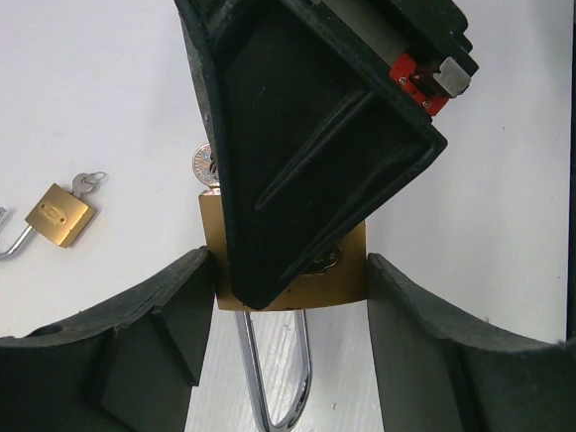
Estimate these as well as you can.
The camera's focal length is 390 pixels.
point [274, 28] depth from viewpoint - 3.7 in
nearer of point [187, 268] and point [525, 294] - Point [187, 268]
how much farther point [567, 208] is than point [385, 420] - 6.8 in
